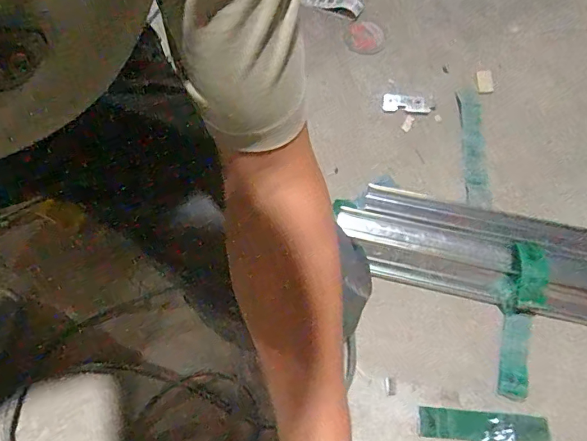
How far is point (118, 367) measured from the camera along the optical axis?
2.210ft

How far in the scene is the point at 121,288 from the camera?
702 millimetres

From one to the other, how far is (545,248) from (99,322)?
72.0 centimetres

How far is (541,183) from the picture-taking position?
965mm

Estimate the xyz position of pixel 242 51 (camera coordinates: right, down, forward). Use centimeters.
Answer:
(-2.8, -9.3, 24.4)

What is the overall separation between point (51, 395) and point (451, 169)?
752 millimetres

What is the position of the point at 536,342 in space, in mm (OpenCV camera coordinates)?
(370, 185, 677)

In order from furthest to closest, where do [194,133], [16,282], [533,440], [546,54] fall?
[546,54] > [16,282] > [533,440] > [194,133]

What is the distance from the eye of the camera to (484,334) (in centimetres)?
69.4

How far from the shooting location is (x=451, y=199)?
2.572 ft

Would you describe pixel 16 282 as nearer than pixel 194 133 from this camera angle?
No

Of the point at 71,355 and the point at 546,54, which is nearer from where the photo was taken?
the point at 71,355

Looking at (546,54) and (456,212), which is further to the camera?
(546,54)

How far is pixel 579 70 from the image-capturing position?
91.6 centimetres

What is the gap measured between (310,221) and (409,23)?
78.2cm

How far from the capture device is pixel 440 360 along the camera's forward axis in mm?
676

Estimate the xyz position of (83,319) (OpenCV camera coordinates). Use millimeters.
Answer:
(-327, 153, 692)

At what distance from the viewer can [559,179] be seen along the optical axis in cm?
92.6

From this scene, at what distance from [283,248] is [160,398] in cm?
45.8

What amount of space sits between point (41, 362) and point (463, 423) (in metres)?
0.63

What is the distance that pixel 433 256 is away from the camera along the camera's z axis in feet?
2.42

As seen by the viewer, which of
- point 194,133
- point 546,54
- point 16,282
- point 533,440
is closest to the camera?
point 194,133

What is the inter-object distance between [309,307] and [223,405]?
40.6 cm
